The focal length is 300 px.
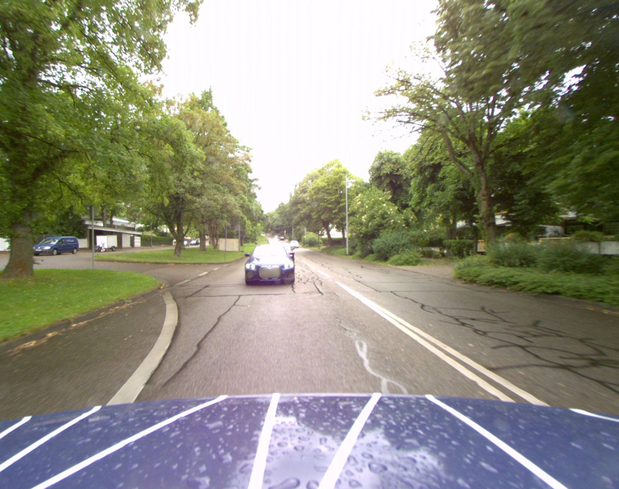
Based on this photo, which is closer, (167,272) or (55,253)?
(167,272)

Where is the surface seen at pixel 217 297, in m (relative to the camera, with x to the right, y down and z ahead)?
(-2.90, 1.64, 8.97)

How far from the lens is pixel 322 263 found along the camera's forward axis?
70.3ft

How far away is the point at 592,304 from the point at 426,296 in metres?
3.47

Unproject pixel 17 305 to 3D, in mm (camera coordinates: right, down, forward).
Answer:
(-6887, 1445, 6295)

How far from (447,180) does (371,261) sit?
7.25 metres

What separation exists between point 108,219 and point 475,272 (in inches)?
2468

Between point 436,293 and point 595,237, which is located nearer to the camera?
point 436,293

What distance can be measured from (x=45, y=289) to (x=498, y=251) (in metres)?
15.4

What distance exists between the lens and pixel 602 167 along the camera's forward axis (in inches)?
284

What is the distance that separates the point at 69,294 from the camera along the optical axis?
26.3ft

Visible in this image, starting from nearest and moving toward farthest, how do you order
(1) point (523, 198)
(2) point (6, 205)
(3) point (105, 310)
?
(3) point (105, 310) → (2) point (6, 205) → (1) point (523, 198)

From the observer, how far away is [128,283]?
10.6m

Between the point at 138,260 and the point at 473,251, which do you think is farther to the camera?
the point at 473,251

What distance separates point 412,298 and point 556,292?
352 cm

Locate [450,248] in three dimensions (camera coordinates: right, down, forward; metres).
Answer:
(9.93, 0.31, 22.75)

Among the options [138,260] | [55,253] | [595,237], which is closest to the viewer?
[138,260]

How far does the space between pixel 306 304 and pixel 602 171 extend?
7116mm

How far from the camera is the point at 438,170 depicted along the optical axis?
78.7 ft

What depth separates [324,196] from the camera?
38.3 metres

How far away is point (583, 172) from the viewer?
7.83 metres

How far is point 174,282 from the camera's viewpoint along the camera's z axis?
1249 centimetres

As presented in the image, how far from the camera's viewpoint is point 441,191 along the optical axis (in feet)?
76.4
